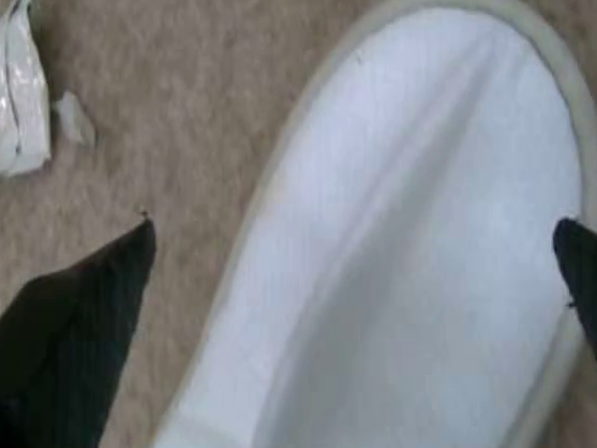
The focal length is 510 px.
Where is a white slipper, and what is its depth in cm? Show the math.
Position in the image: (382, 366)
Endpoints: (221, 284), (536, 439)
Span in the image = √((536 − 221)² + (439 − 284)²) = 351 px
Physical span ≈ 10.8 cm
Distance = focal length × physical span / span in the image = 510 × 10.8 / 351 = 15.7 cm
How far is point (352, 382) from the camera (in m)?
0.15
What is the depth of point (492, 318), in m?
0.14
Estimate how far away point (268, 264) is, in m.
0.17
